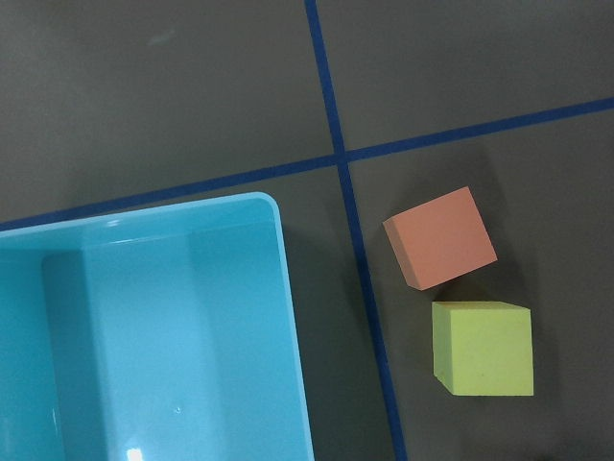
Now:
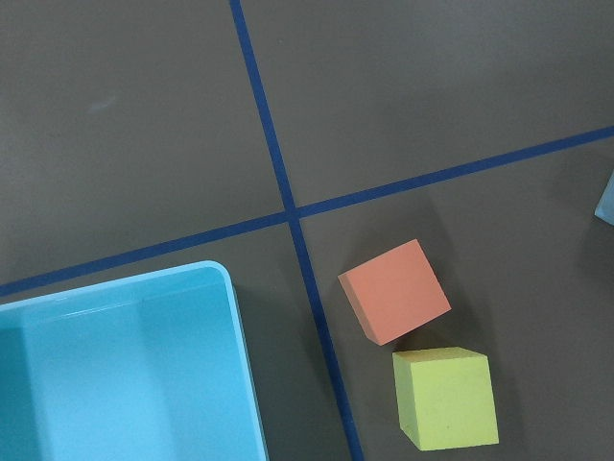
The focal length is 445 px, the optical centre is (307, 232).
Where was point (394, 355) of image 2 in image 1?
[434, 304]
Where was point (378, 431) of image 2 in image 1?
[412, 375]
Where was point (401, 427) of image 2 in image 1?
[435, 374]
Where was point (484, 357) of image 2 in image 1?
[527, 310]
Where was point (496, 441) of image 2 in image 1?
[530, 393]
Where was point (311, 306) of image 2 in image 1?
[354, 250]
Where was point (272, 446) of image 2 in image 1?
[309, 378]
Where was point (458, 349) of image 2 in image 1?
[499, 302]
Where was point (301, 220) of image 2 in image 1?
[350, 164]
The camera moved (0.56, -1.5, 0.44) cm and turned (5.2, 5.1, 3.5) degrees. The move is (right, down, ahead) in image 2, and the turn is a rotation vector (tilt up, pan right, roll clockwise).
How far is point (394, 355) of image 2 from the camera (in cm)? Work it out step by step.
Same point in image 1: (434, 304)
Lens distortion: small
Without the rotation = (434, 304) rotated by (-5.2, -5.1, -3.5) degrees = (399, 337)
Disparity in y = 337 − 355 = -18 px
Pixels from centre = 337 − 232 = 105 px
Depth = (focal length × move down − pixels from centre × move ahead) ÷ disparity = (445 × (-1.5) − 105 × 0.44) ÷ (-18) = (-667.5 − 46.2) ÷ (-18) = -713.7 ÷ (-18) = 39.7 cm
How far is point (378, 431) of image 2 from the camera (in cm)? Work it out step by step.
Same point in image 1: (412, 375)
Lens distortion: small
Without the rotation = (412, 375) rotated by (-5.2, -5.1, -3.5) degrees = (384, 412)
Disparity in y = 412 − 431 = -19 px
Pixels from centre = 412 − 232 = 180 px
Depth = (focal length × move down − pixels from centre × move ahead) ÷ disparity = (445 × (-1.5) − 180 × 0.44) ÷ (-19) = (-667.5 − 79.2) ÷ (-19) = -746.7 ÷ (-19) = 39.3 cm
